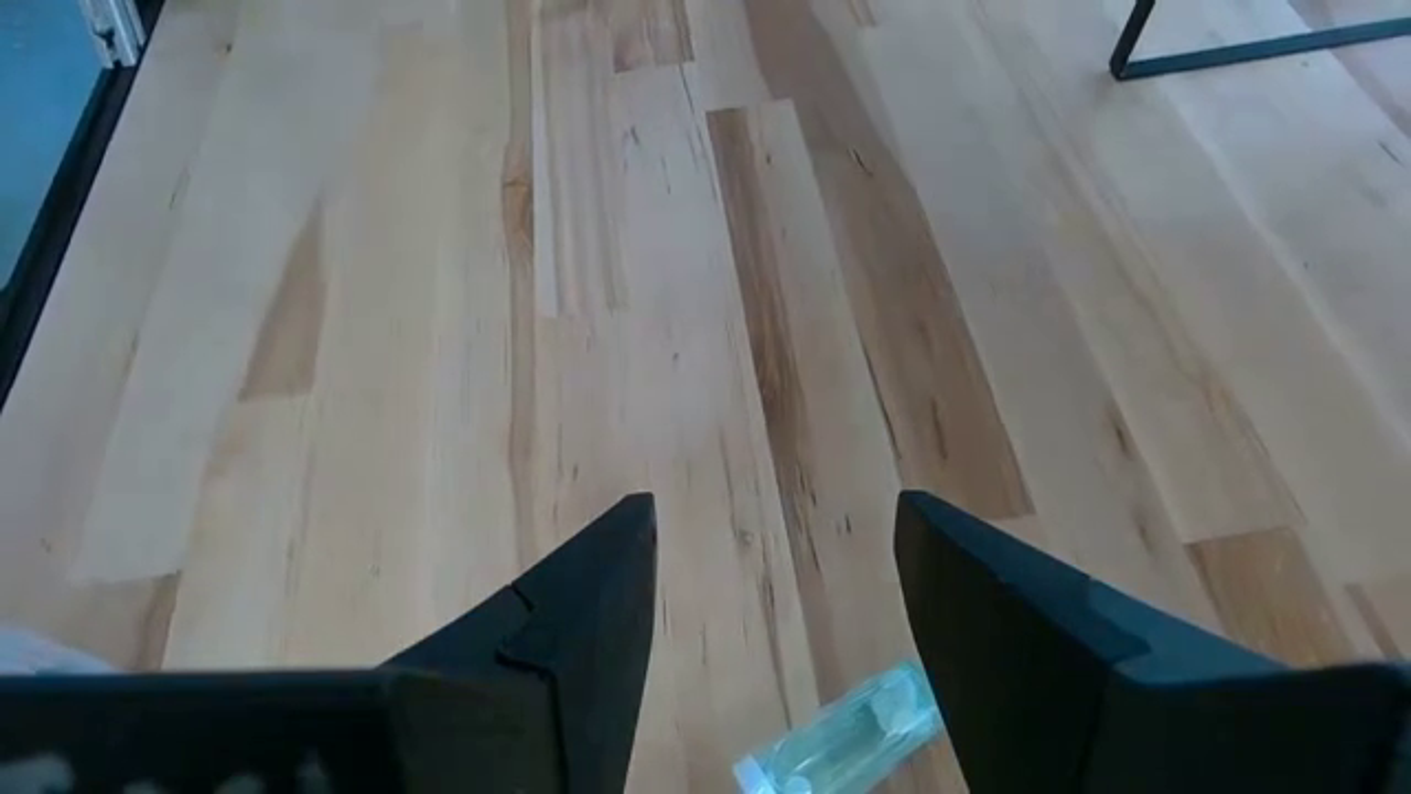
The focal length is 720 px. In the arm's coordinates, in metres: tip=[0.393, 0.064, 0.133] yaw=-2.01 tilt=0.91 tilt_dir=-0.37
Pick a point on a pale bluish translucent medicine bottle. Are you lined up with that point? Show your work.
Pale bluish translucent medicine bottle: at (841, 753)
Spot straight below the gripper: (791, 680)
Offset right in the image ≈ 0.013 m
Offset up in the image ≈ -0.021 m
Image right, in the arm's axes = (cos(yaw), sin(yaw)) = (cos(-2.01), sin(-2.01)) = (-0.425, -0.905)
Image up, in the arm's axes = (-sin(yaw), cos(yaw)) = (0.905, -0.425)
Move = offset right × image right + offset up × image up = 0.013 × (-0.425, -0.905) + (-0.021) × (0.905, -0.425) = (-0.025, -0.003) m
New position = tip + move = (0.393, 0.064) + (-0.025, -0.003) = (0.368, 0.061) m
Length of the move = √((-0.025)² + (-0.003)²) = 0.025 m
Lined up (within 0.02 m)? 0.025 ≥ 0.02, so no
